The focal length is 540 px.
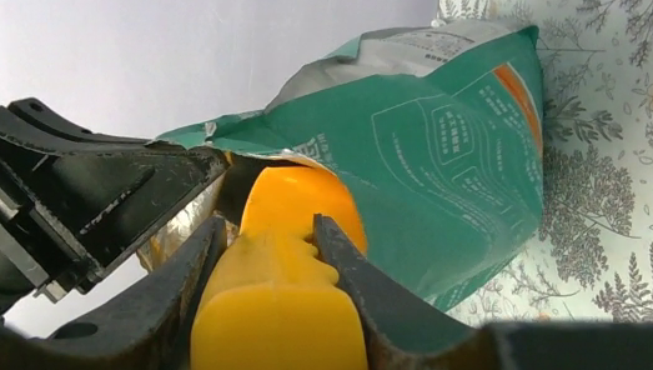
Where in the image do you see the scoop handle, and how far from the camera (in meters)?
[280, 346], 0.076 meters

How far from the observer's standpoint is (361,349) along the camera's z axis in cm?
6.3

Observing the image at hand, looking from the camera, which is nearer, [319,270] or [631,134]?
[319,270]

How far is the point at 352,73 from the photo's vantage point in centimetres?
27.7

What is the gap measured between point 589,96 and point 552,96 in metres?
0.042

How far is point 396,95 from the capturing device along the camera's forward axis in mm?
276

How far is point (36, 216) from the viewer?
0.803 ft

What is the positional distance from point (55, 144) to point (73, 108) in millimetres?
485

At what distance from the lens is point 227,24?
2.271 ft

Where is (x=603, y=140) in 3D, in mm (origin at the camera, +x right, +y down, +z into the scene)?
(198, -33, 408)

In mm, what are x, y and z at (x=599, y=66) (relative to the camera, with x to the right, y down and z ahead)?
(199, -87, 411)

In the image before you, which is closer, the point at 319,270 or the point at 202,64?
the point at 319,270

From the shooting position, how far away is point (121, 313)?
0.078 m

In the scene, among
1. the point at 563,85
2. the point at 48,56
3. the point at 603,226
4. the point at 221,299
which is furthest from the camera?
the point at 48,56

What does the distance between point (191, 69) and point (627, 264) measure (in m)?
0.536

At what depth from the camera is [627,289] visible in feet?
1.275

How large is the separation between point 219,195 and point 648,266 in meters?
0.286

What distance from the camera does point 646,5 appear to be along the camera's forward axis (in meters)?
0.371
